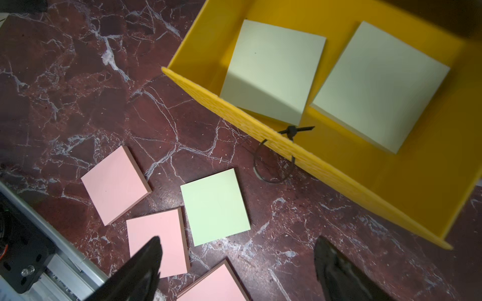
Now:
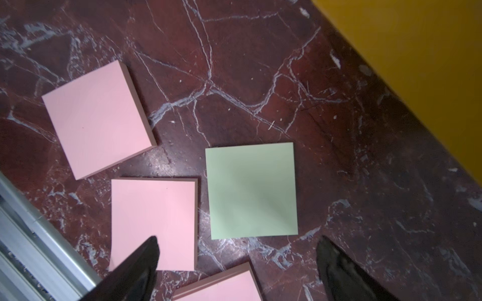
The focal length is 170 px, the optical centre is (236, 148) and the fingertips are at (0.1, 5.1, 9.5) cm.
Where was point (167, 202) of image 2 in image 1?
[162, 227]
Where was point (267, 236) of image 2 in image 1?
[232, 235]
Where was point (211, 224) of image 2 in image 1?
[192, 236]
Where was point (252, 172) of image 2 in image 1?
[213, 193]
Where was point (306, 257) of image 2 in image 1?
[265, 246]
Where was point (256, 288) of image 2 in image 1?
[234, 277]
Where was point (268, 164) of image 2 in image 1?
[221, 186]
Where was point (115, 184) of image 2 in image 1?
[129, 223]
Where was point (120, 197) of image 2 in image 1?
[132, 231]
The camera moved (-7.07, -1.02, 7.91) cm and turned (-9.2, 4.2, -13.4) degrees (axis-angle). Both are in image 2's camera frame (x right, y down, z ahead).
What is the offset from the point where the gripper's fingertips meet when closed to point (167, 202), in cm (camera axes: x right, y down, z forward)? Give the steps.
Match in image 1: (162, 227)
Lens distortion: small
Without the rotation = (162, 227) rotated by (9.2, -4.2, 13.4) degrees = (138, 178)
Parallax in x = 138 - 167 = -29 px
Pixels from centre = 138 - 236 = -98 px
Depth = (focal length * move right - pixels from centre * move ahead) / parallax = (170 * (-7.07) - (-98) * 7.91) / (-29) = (-1201.9 - (-775.18)) / (-29) = -426.72 / (-29) = 14.7 cm
Right of the camera ~ -6.0 cm
Down from the camera ~ 4.4 cm
Offset = (right, down, depth) - fingertips = (-6.0, 4.4, 14.7) - (0.1, 5.1, 9.5) = (-6.1, -0.7, 5.2) cm
Between the fingers? no
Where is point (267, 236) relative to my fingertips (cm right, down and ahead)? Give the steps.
Match in image 1: (232, 235)
Lens distortion: small
Without the rotation = (232, 235) rotated by (9.2, -4.2, 13.4) degrees = (204, 199)
Parallax in x = 204 - 267 = -63 px
Pixels from centre = 204 - 236 = -32 px
Depth = (focal length * move right - pixels from centre * move ahead) / parallax = (170 * (-7.07) - (-32) * 7.91) / (-63) = (-1201.9 - (-253.12)) / (-63) = -948.78 / (-63) = 15.1 cm
Right of the camera ~ 2.8 cm
Down from the camera ~ 7.3 cm
Offset = (right, down, depth) - fingertips = (2.8, 7.3, 15.1) - (0.1, 5.1, 9.5) = (2.7, 2.2, 5.6) cm
Between the fingers? no
